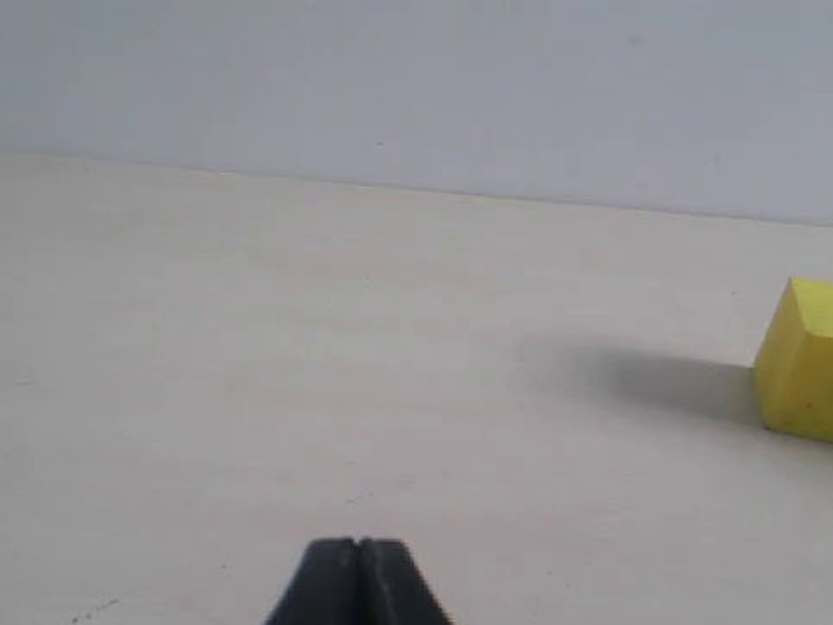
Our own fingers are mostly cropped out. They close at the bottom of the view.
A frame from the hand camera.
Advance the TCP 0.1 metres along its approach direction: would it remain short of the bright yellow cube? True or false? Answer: true
